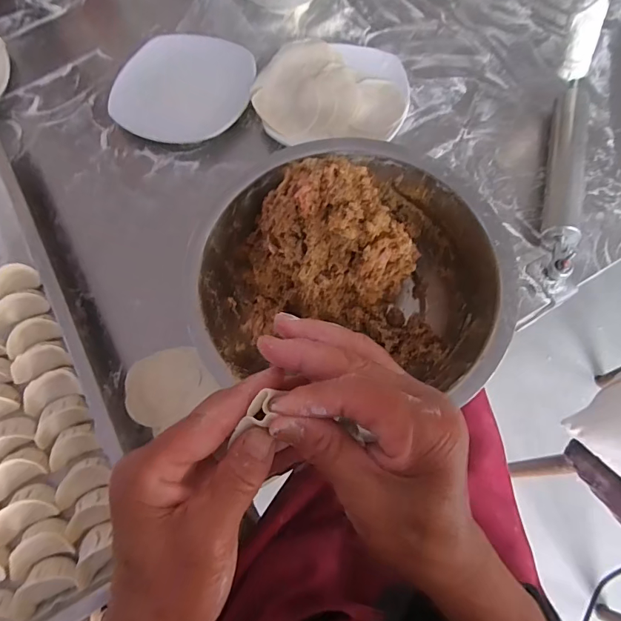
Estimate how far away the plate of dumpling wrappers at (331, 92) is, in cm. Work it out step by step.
Opposite edges: (251, 96), (410, 88)
Actual size ≈ 20.6 cm
Size in the image = √((410 - 251)² + (96 - 88)²) = 159 px
Focal length ≈ 420 px
Distance from the camera = focal length · actual size / size in the image = 420 · 20.6 / 159 = 54.4 cm
